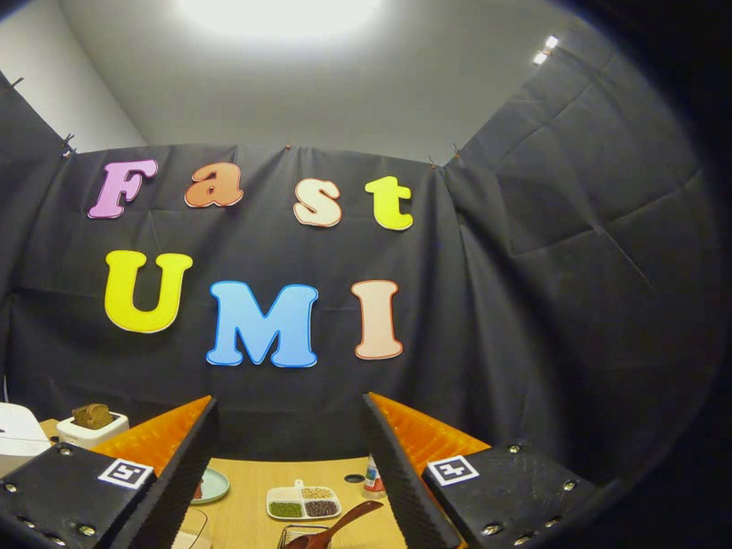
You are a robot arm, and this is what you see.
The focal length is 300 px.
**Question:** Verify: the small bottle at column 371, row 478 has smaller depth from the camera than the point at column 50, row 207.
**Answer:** yes

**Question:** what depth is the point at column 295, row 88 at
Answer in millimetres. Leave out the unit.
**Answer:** 1891

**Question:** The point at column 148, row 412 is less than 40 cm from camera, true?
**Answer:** no

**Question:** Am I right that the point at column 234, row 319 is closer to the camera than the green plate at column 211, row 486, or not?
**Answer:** no

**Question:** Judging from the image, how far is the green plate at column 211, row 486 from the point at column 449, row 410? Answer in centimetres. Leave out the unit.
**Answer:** 75.5

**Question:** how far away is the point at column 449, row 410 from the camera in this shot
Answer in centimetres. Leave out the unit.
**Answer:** 85.9

